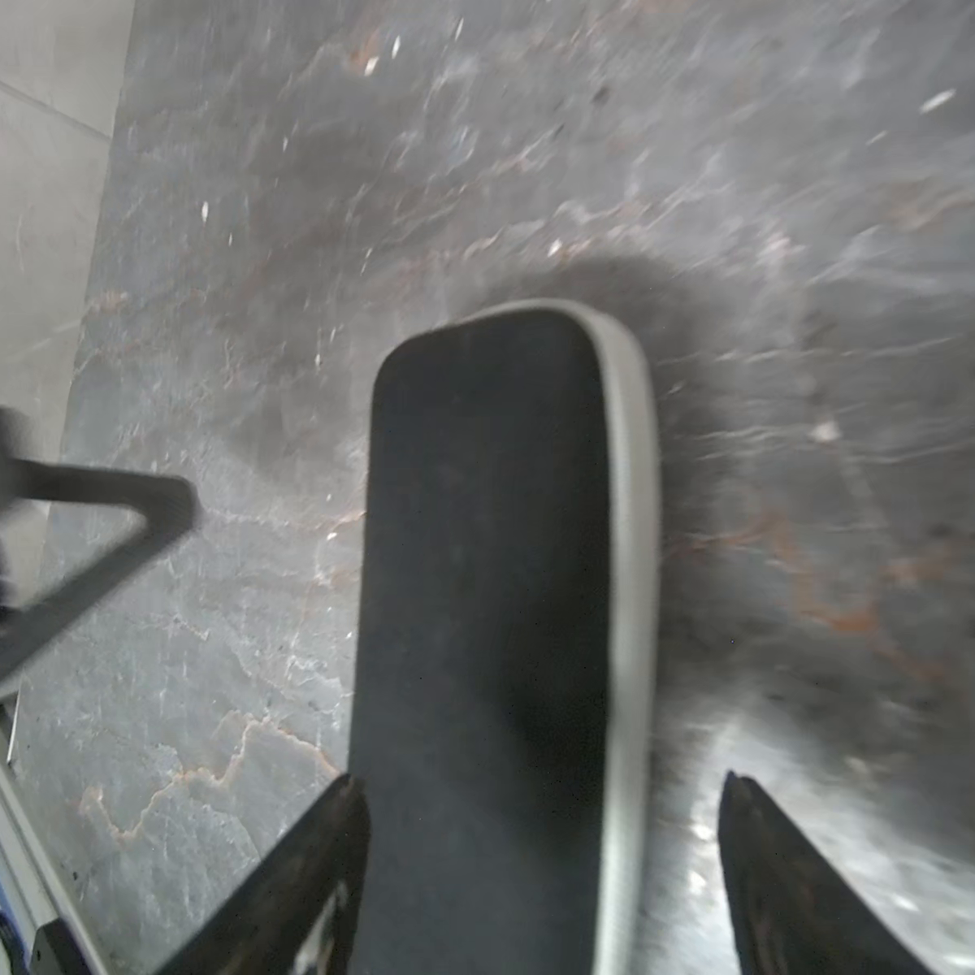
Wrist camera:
### Relative to my gripper, is the sleeve at 486,591 on the left or the right? Reply in plain English.
Left!

### How far must the jaws travel forward to reach the level of the sleeve at 486,591 (millimeters)? A rough figure will do. Reply in plain English.
Approx. 42 mm.

### I'm the arm. In my wrist camera, how far is the sleeve at 486,591 above or below where I'm pointing (millimeters)? A rough figure will do. Reply in plain English.
I'd say 10 mm up.

